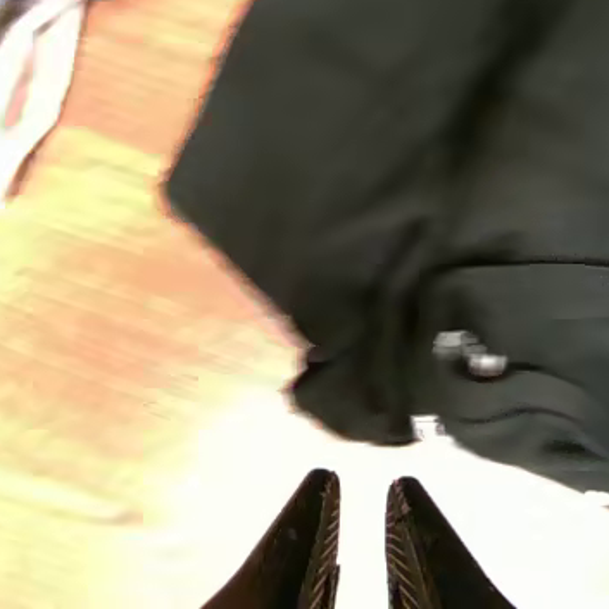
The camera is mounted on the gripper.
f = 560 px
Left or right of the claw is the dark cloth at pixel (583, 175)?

right

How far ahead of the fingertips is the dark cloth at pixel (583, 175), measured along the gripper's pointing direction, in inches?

4.7

